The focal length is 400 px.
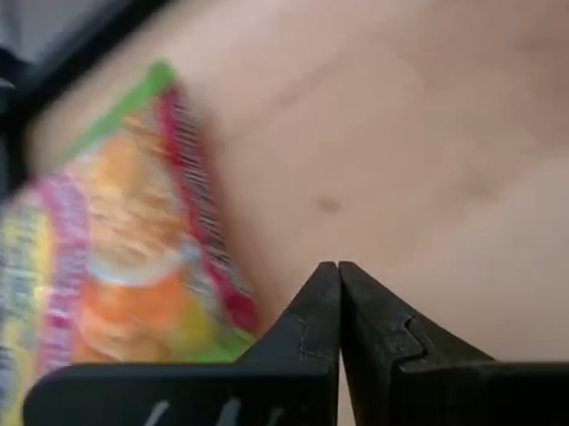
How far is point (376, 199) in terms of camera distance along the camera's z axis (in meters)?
0.144

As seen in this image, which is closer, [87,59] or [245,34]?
[245,34]

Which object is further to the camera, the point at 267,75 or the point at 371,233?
the point at 267,75

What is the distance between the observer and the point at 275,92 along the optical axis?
0.595 ft

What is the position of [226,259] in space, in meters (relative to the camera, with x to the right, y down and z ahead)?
(-0.022, 0.018, 0.156)

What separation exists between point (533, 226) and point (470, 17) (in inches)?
3.42

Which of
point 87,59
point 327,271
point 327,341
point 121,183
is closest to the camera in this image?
point 327,341

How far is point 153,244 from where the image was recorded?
0.451 feet

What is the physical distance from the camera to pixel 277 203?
0.530 ft

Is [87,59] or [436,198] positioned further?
[87,59]

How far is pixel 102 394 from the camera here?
35 mm

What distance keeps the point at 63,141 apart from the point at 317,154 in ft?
0.529

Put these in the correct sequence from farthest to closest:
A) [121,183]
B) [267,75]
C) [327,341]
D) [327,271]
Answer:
1. [267,75]
2. [121,183]
3. [327,271]
4. [327,341]

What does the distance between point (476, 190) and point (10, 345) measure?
0.558 ft

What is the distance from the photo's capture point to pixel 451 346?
61 mm

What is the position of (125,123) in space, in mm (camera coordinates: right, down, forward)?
(-70, -39, 178)

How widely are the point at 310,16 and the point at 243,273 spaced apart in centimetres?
12.4

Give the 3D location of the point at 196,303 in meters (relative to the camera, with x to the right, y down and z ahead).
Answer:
(-0.028, 0.029, 0.127)

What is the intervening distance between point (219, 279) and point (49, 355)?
60mm

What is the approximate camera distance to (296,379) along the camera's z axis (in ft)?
0.112

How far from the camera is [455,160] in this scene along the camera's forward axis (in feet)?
0.445

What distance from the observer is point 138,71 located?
227 mm

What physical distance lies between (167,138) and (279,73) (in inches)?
2.31
